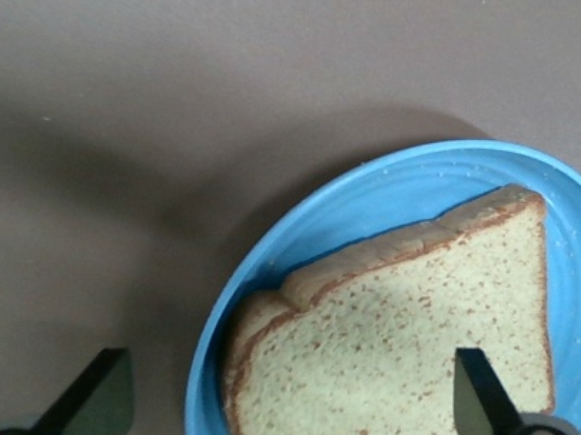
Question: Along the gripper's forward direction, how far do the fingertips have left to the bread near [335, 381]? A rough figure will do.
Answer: That'd be 5 cm.

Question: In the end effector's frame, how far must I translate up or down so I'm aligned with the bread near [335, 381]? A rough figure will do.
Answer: You'd move 3 cm down.

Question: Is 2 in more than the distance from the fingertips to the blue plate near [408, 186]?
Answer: No.

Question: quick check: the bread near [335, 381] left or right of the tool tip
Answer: It's right for the bread near [335, 381].

